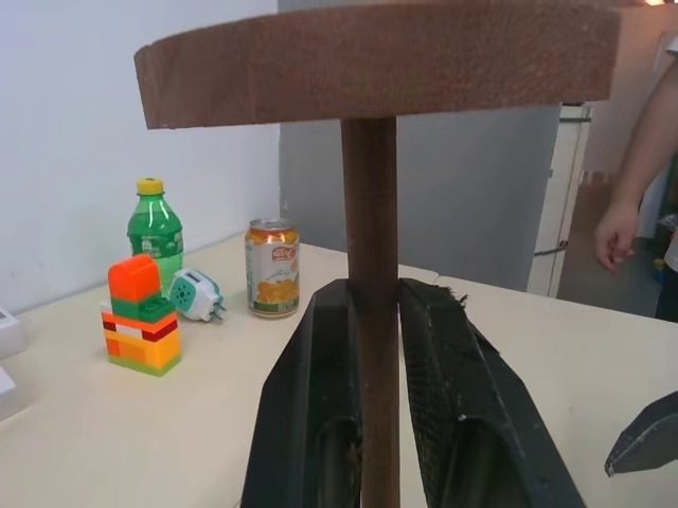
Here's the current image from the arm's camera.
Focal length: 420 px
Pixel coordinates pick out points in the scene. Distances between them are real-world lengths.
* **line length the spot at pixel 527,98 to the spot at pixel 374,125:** 0.032 m.
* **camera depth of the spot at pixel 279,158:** 0.885 m.
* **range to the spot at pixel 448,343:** 0.071 m.
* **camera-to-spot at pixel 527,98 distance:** 0.064 m.
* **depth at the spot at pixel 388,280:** 0.095 m.
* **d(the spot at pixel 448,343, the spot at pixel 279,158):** 0.856 m.
